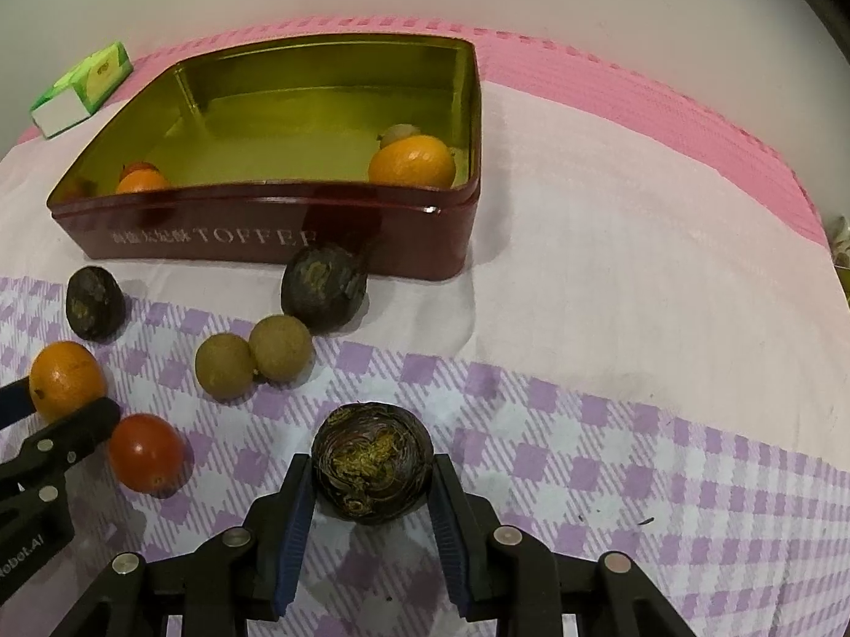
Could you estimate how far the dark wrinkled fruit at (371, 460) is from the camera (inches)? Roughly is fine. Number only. 4
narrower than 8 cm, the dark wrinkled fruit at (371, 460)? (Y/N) Y
